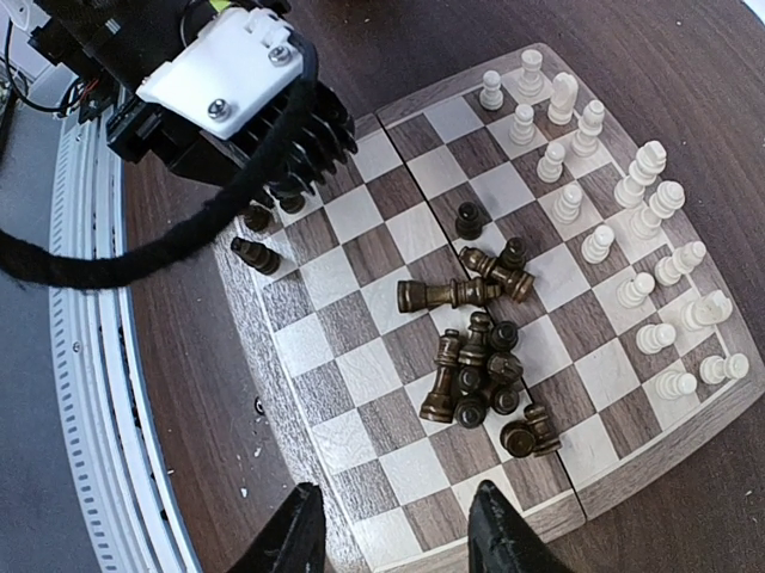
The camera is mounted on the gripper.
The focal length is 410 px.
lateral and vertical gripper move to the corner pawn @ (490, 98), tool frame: right by 6 cm, up by 10 cm
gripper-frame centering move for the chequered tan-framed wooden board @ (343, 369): left by 3 cm, down by 5 cm
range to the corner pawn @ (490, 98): 24 cm
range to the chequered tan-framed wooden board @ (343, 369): 22 cm
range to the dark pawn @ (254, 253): 22 cm
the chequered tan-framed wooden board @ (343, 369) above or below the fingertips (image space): above
